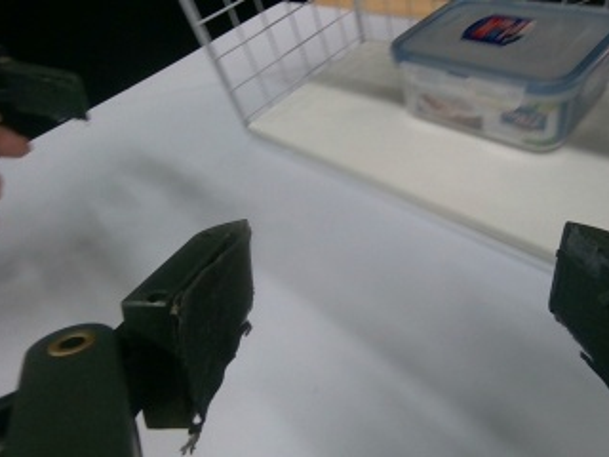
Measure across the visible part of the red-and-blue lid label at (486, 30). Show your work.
Real size ≈ 3.5 cm
Edge pixels: (465, 30), (524, 30)
Size in pixels = 524 − 465 = 59 px
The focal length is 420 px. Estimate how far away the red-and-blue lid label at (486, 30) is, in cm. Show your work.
Depth = focal length × real size / size in pixels = 420 × 3.5 / 59 = 24.9 cm
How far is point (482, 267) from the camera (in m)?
0.218
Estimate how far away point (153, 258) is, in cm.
27.4
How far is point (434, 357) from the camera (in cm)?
19.0
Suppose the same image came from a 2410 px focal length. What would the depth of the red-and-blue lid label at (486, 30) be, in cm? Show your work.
Depth = focal length × real size / size in pixels = 2410 × 3.5 / 59 = 143.0 cm
